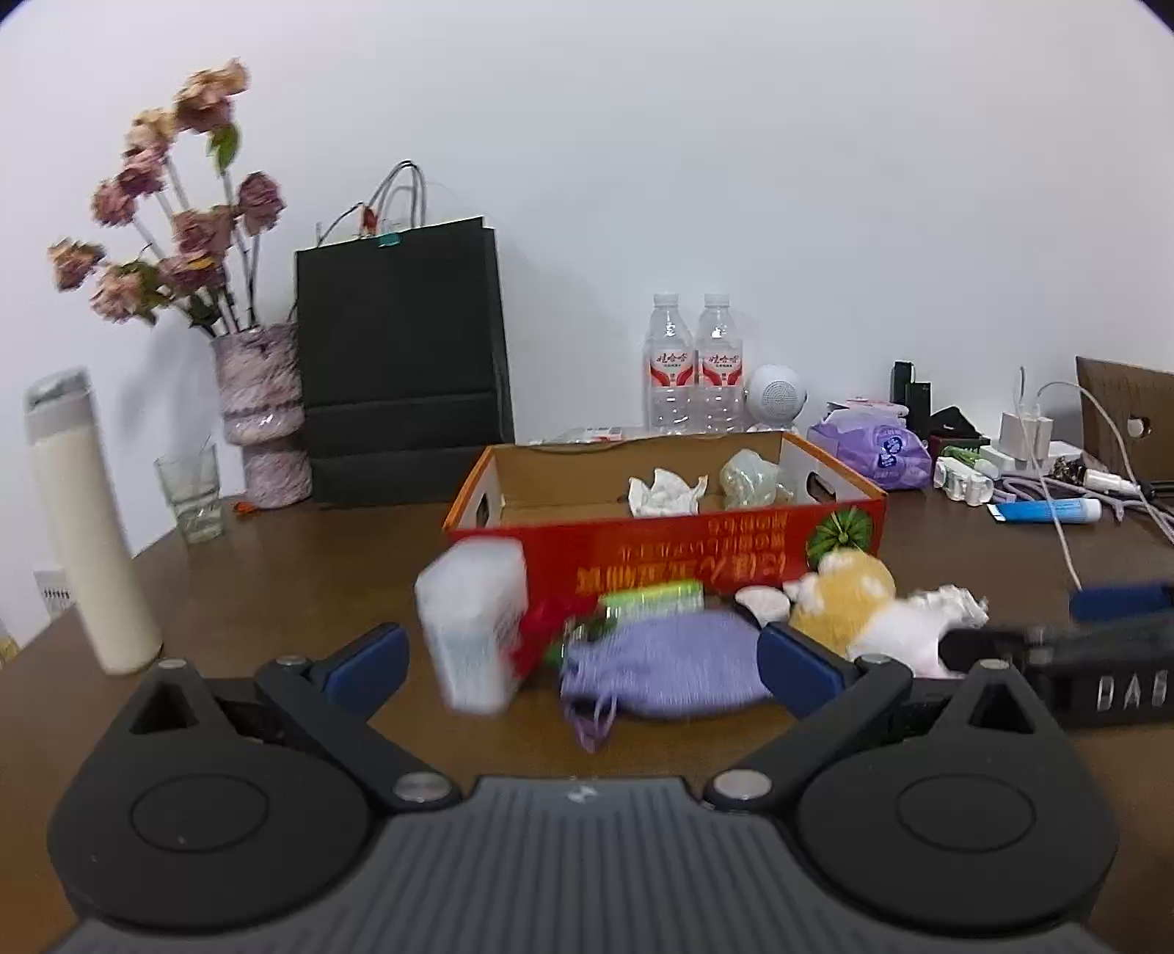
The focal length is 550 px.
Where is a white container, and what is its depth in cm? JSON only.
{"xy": [472, 624], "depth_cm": 26.1}
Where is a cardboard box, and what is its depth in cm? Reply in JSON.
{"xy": [665, 547], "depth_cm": 37.1}
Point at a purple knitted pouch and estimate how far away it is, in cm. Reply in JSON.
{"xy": [665, 671], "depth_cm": 26.3}
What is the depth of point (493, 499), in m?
0.533
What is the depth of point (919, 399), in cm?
65.4
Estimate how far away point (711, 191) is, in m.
0.637
